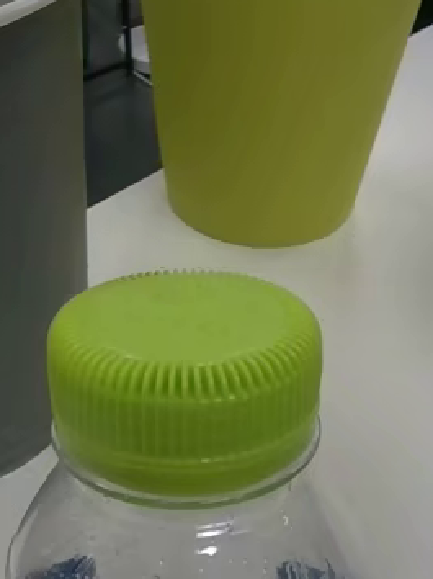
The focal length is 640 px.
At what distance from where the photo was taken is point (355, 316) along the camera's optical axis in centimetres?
44.9

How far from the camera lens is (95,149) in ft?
6.76

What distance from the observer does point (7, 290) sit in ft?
0.87

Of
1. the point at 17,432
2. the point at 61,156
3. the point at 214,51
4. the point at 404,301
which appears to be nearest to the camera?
the point at 61,156

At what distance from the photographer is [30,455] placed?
344mm

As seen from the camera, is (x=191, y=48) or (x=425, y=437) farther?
(x=191, y=48)

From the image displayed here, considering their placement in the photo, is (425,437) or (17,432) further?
(425,437)

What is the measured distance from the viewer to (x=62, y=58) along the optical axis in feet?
0.79

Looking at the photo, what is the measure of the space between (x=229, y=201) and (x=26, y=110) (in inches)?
10.44

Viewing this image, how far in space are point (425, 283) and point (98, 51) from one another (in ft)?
7.55

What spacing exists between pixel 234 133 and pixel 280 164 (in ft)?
0.13

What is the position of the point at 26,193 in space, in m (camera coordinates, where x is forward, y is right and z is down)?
(0.249, -0.072, -0.036)

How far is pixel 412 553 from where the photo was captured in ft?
1.03

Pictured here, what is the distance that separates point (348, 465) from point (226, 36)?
0.849 feet

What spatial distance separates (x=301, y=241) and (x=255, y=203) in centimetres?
5.4

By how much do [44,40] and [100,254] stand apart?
27.7 centimetres

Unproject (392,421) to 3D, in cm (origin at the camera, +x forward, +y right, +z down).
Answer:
(37.9, 10.5, 7.9)

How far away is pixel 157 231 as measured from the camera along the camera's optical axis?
1.700ft

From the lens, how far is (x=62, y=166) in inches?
10.43

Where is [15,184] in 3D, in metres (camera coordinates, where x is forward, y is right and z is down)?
(0.241, -0.074, -0.038)

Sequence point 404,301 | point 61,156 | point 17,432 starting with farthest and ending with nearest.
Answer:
1. point 404,301
2. point 17,432
3. point 61,156

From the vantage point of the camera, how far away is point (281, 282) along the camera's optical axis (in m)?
0.47

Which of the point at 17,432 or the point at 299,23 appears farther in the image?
the point at 299,23
